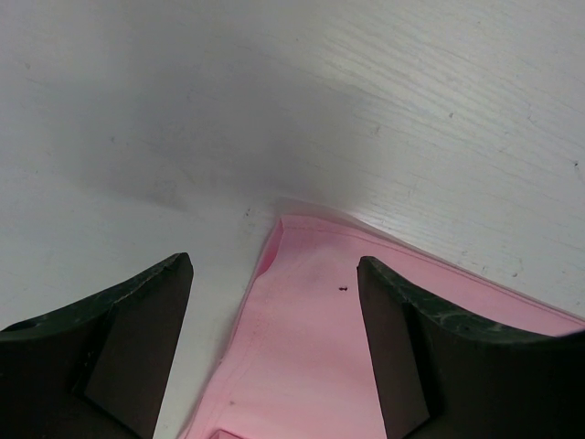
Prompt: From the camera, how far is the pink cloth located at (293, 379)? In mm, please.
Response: 224 mm

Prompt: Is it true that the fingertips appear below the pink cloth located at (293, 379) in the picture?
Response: no

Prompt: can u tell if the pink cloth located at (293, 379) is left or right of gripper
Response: right

